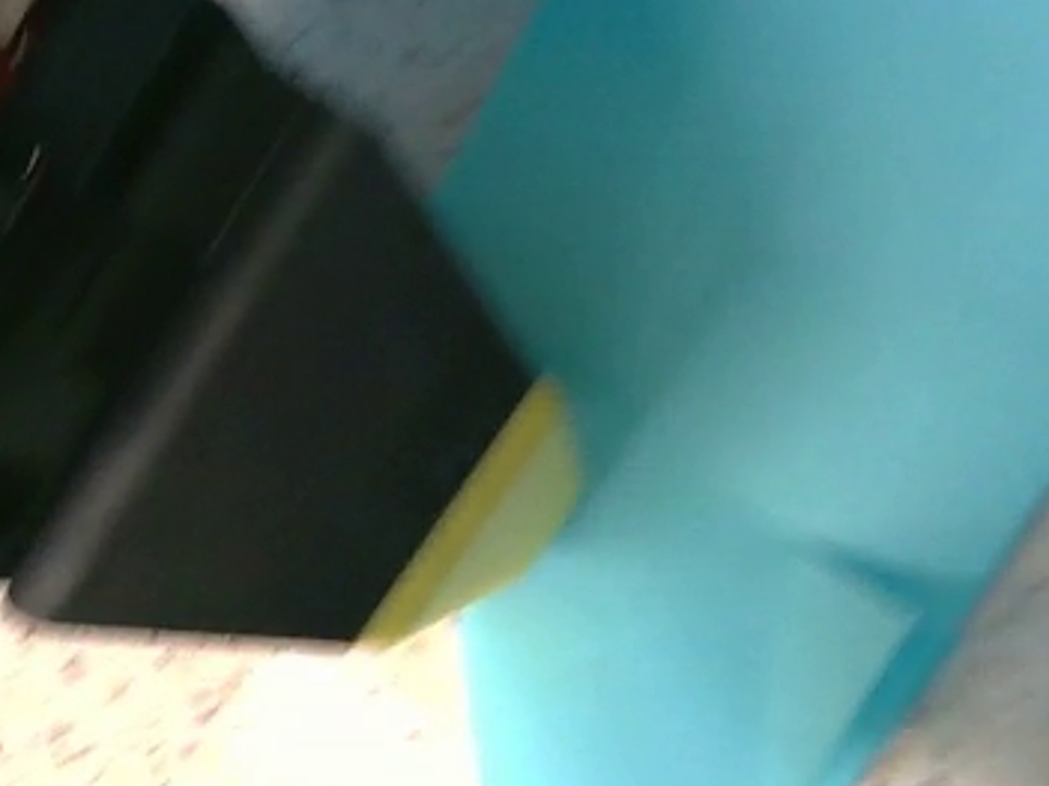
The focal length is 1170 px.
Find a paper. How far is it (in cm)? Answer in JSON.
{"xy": [865, 234], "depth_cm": 14.7}
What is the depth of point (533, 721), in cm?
16.5
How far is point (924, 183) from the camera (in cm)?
14.4
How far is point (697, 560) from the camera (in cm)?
15.5
